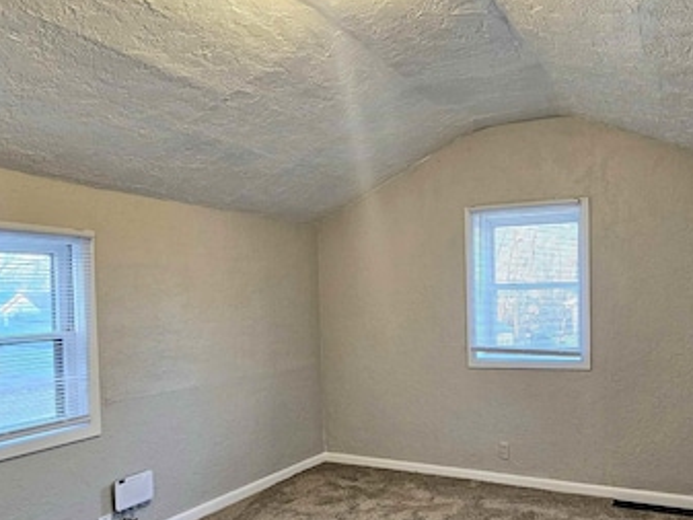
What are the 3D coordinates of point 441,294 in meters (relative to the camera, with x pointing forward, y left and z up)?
(4.14, -0.73, -0.27)

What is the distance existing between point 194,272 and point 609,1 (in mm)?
2828

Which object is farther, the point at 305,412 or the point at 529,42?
the point at 305,412

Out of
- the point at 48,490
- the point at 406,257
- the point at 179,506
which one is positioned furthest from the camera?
the point at 406,257

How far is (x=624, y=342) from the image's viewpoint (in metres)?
3.44

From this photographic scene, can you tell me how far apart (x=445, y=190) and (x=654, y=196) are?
145cm

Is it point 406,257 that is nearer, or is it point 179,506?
point 179,506

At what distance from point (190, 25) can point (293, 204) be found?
2.15 m

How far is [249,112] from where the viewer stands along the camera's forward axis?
2828 millimetres

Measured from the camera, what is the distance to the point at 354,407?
4.52m

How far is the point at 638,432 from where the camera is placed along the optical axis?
3353 millimetres

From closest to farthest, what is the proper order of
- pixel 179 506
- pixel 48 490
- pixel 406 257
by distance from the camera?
pixel 48 490, pixel 179 506, pixel 406 257

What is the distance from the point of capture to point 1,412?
2.86 metres

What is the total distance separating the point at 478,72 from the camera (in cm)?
278

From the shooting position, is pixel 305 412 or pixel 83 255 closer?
pixel 83 255

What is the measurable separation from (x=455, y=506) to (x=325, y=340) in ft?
5.73

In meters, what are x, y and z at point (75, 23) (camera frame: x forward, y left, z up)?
(2.03, 0.83, 0.73)

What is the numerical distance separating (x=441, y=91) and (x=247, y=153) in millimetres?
1095

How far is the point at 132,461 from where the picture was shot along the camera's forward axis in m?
3.32

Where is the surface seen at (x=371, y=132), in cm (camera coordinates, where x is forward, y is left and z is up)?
(345, -18, 74)

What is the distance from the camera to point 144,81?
2.41 m

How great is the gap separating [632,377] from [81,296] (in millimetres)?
3251

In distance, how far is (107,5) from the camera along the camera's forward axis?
197 centimetres
